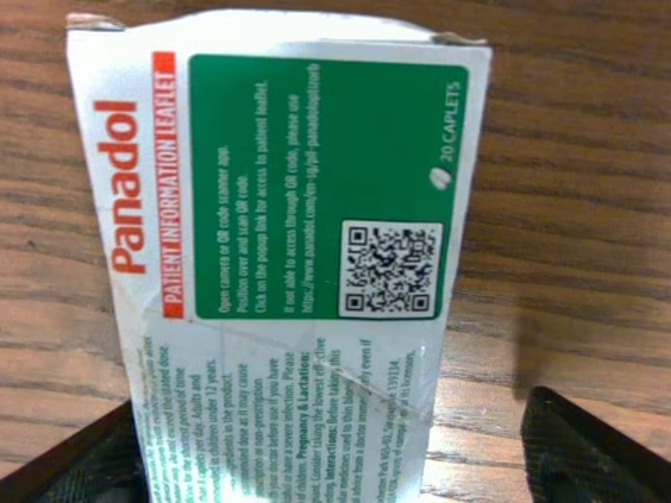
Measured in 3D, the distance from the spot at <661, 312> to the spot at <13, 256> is 14 centimetres.
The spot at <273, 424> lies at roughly 7 centimetres from the camera.
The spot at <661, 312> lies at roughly 10 centimetres from the camera.
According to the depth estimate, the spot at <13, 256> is 9 centimetres from the camera.
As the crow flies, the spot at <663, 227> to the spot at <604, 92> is 3 centimetres.
